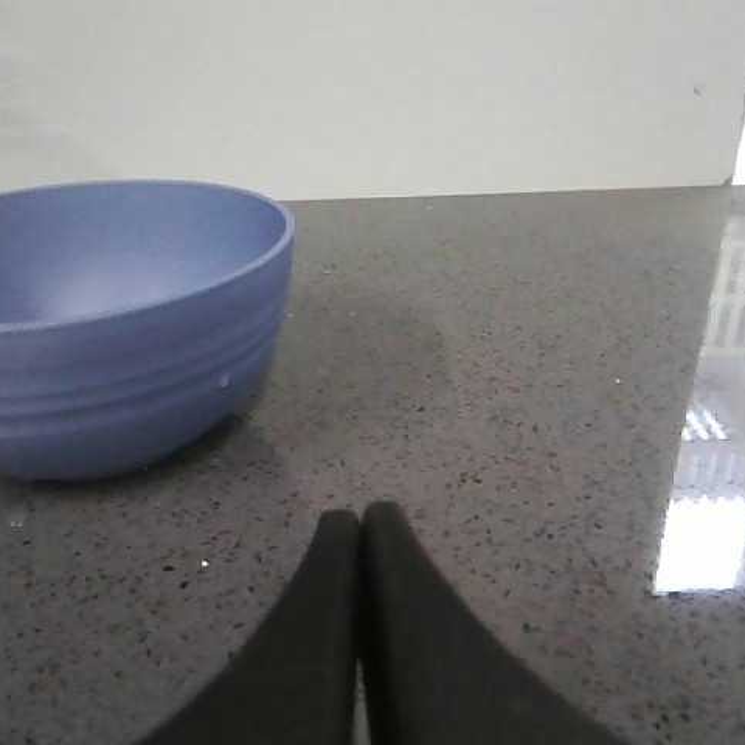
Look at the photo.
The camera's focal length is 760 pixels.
Prompt: Which way is the bowl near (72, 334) from the hand, and how far along each of the hand's axes, in centimeters?
Response: left 7.2 cm; up 1.0 cm; forward 8.2 cm

